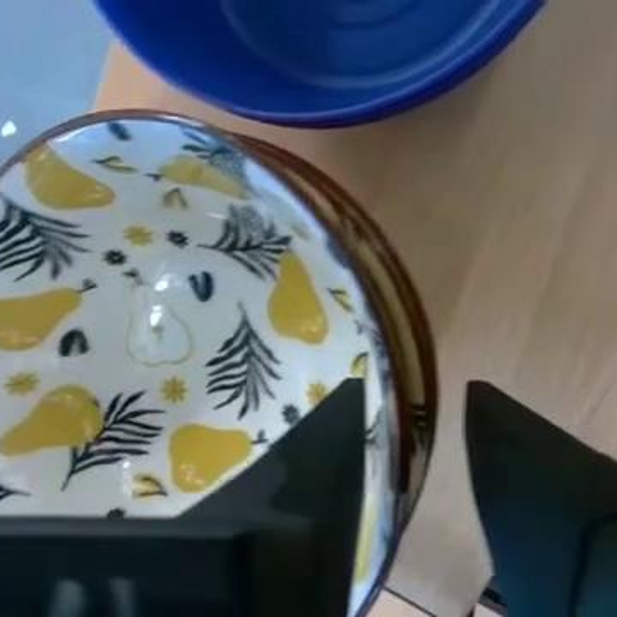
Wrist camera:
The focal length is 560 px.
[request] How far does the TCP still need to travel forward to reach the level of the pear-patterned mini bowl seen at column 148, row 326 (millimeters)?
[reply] 41mm
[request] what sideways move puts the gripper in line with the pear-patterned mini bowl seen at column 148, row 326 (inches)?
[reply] 2.8in to the left
